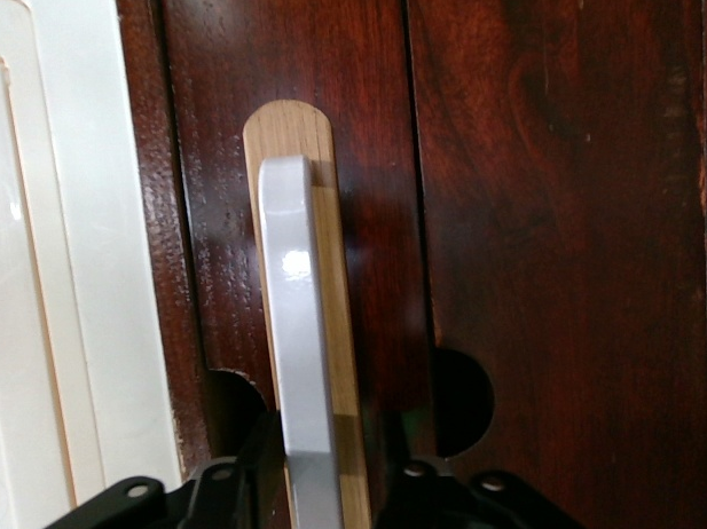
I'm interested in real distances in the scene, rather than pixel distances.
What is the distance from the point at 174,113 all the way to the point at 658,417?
0.20 metres

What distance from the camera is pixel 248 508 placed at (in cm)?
11.7

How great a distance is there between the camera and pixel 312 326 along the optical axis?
12.0cm

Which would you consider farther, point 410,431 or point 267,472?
point 410,431

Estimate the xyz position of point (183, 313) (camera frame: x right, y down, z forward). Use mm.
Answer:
(-59, 17, 155)

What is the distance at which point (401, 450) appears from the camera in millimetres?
126

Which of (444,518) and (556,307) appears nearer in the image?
(444,518)

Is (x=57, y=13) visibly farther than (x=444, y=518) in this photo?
Yes

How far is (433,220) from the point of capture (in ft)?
0.49

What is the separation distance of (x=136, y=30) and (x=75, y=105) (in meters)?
0.03

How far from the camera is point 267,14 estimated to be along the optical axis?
5.65 inches

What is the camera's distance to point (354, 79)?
145mm

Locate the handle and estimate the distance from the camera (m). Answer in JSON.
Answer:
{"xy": [295, 285], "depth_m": 0.119}

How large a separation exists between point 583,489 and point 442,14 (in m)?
0.17

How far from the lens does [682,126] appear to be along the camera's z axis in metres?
0.15

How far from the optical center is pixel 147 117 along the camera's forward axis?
0.15 m

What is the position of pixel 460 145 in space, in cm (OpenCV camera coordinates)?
(3.5, -3.9, 14.7)

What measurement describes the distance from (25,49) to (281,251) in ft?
0.37
